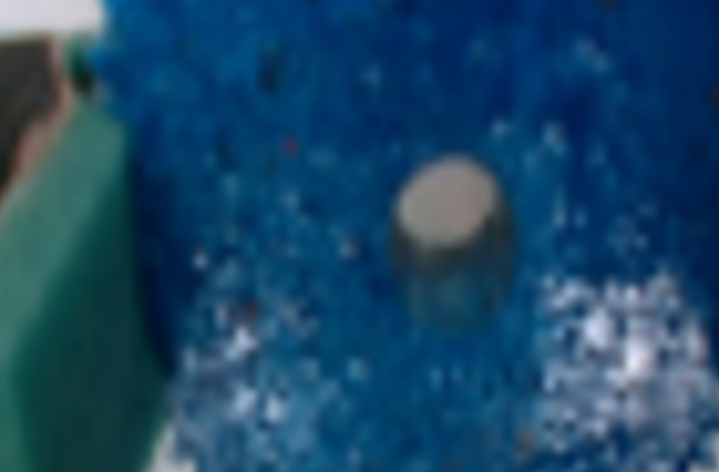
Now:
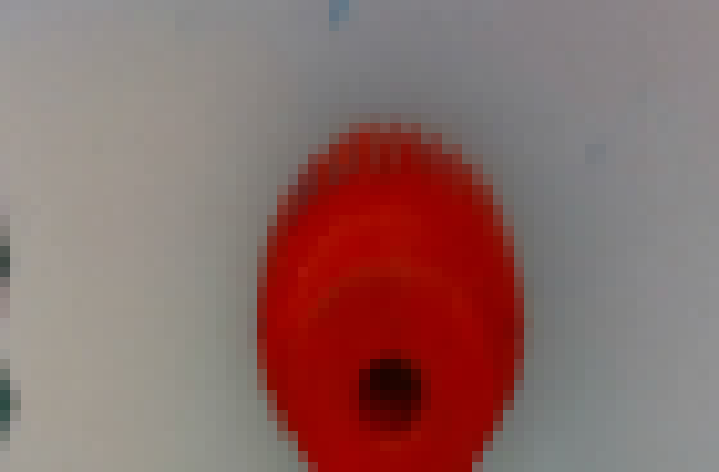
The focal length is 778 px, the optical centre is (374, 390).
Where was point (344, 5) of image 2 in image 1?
out of view
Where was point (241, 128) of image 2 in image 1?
out of view
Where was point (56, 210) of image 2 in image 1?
out of view
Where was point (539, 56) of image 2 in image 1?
out of view
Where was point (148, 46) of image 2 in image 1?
out of view
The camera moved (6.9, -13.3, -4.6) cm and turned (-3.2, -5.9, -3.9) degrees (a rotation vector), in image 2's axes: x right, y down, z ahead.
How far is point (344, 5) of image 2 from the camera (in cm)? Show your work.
Match in image 1: out of view, so can't triangulate
Estimated depth ≈ 22.6 cm
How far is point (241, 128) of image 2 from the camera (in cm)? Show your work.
Match in image 1: out of view, so can't triangulate
Estimated depth ≈ 24.0 cm
